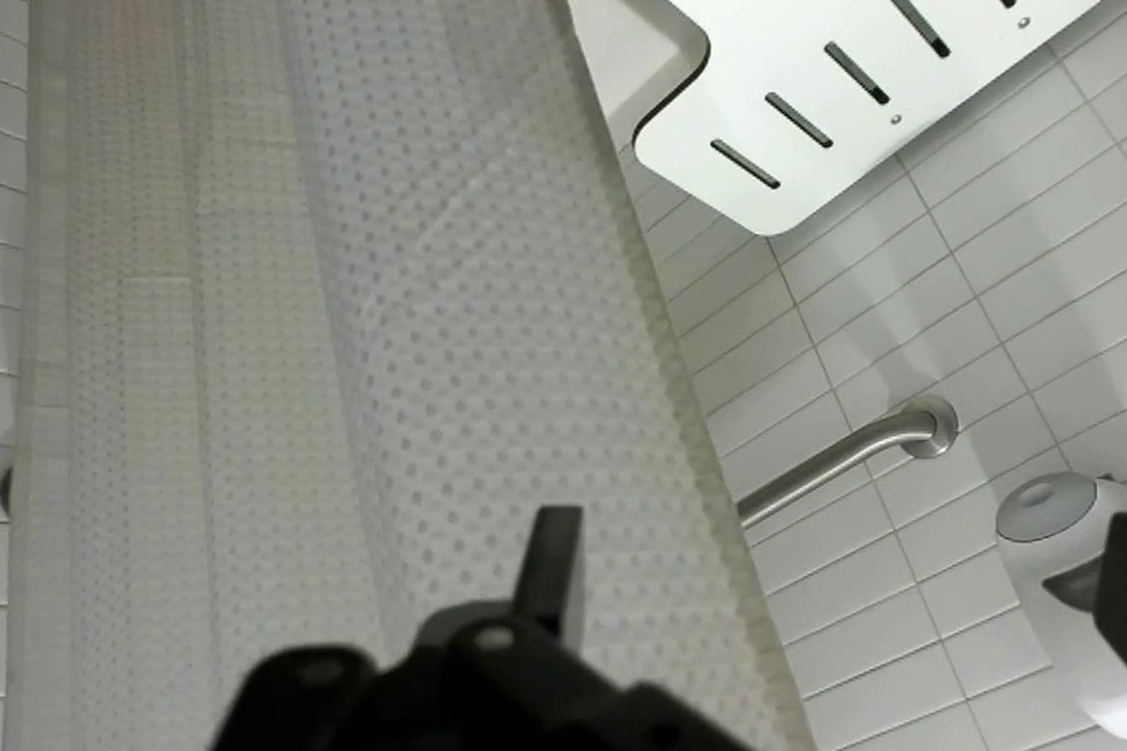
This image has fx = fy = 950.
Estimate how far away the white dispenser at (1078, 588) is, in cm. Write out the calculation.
Real size ≈ 25.3 cm
Endpoints: (1069, 472), (1089, 717)
Size in the image = √((1089 − 1069)² + (717 − 472)²) = 246 px
Distance from the camera = focal length × real size ÷ size in the image = 950 × 25.3 ÷ 246 = 97.7 cm
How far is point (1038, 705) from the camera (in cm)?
109.4
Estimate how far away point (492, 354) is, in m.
0.307
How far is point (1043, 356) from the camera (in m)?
1.171
